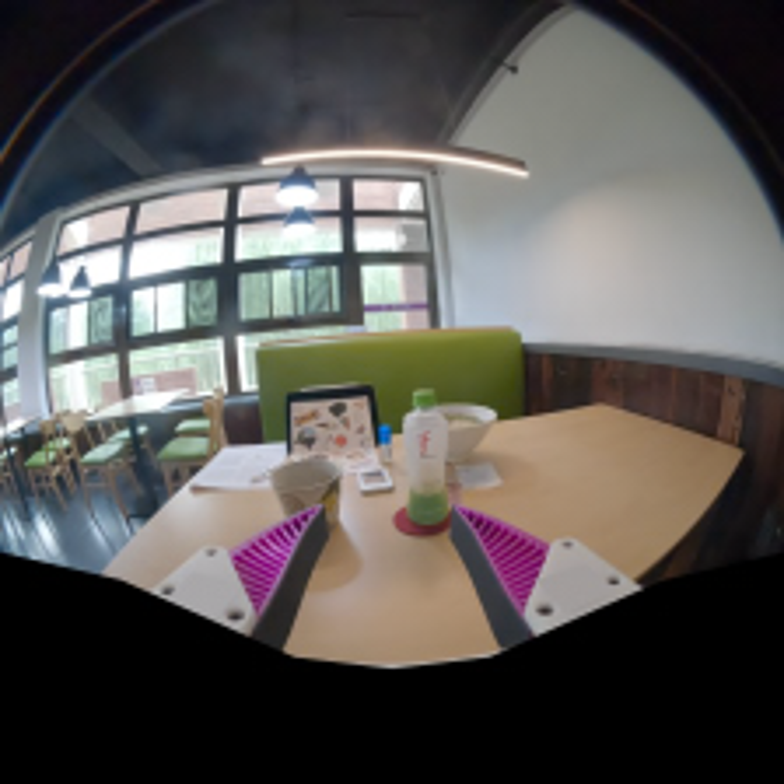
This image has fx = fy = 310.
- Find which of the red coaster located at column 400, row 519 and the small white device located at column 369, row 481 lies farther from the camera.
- the small white device
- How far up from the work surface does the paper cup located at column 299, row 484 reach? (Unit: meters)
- 0.080 meters
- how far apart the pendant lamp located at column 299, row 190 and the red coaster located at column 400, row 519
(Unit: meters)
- 2.147 meters
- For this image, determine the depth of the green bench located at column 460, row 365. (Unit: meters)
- 1.473 meters
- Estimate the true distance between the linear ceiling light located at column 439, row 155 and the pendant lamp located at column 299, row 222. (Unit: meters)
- 1.658 meters
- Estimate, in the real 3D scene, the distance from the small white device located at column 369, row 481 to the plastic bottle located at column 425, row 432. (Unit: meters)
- 0.231 meters
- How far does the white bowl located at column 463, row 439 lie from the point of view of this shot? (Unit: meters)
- 0.591 meters
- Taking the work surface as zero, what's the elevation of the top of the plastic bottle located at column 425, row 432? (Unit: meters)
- 0.185 meters
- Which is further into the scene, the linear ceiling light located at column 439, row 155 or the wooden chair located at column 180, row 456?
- the wooden chair
